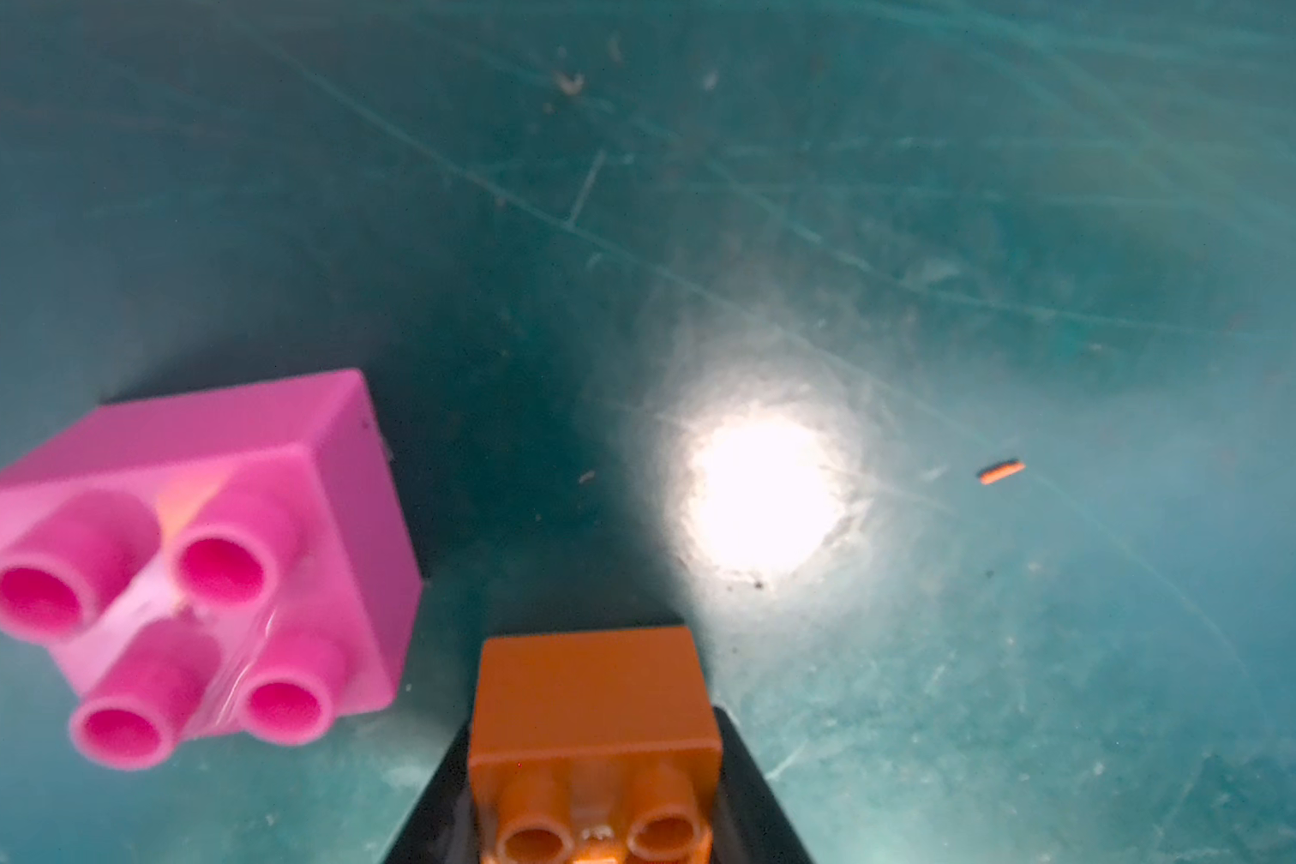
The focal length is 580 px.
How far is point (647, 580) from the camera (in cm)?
8.2
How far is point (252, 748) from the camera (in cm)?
9.1
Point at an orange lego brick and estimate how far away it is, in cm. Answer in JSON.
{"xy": [596, 747], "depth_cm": 7.2}
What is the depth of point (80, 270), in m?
0.063
